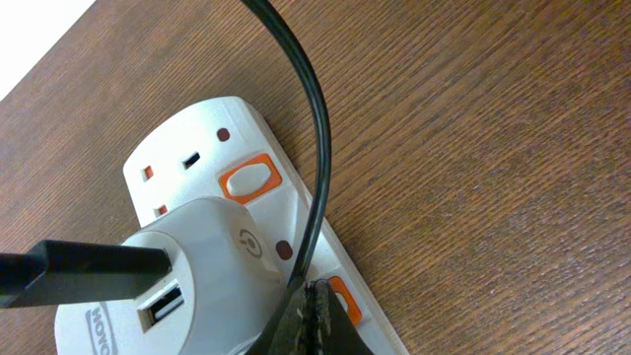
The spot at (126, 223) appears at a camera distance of 18.0 centimetres.
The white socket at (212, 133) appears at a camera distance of 13.5 centimetres.
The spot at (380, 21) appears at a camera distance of 15.0 centimetres.
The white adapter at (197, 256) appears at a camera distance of 8.4 centimetres.
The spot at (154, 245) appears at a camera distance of 8.7 centimetres.
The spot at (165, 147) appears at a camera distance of 14.4 centimetres.
